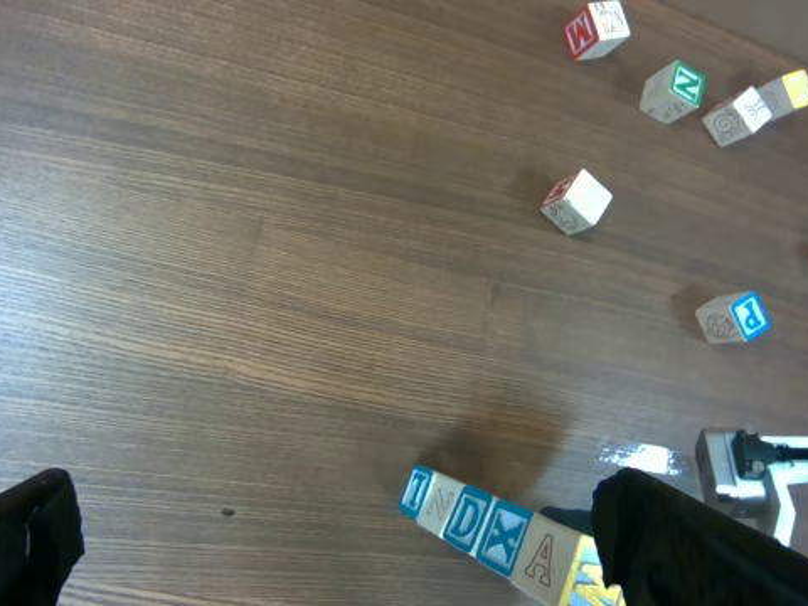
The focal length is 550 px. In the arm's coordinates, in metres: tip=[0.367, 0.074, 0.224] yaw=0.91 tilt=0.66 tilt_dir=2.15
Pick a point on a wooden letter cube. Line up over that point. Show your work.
Wooden letter cube: pixel (578, 199)
Spot straight below the gripper: (243, 425)
Offset right in the image ≈ 0.216 m
Offset up in the image ≈ 0.152 m
Image right, in the arm's axes = (cos(yaw), sin(yaw)) = (cos(0.91), sin(0.91)) = (0.614, 0.790)
Image up, in the arm's axes = (-sin(yaw), cos(yaw)) = (-0.790, 0.614)
Move = offset right · image right + offset up · image up = 0.216 · (0.614, 0.790) + 0.152 · (-0.790, 0.614) = (0.013, 0.264) m
Target = tip + move = (0.367, 0.074) + (0.013, 0.264) = (0.380, 0.338) m
Distance to move = √(0.013² + 0.264²) = 0.264 m
Lined up to begin with (within 0.02 m)? 0.264 ≥ 0.02, so no
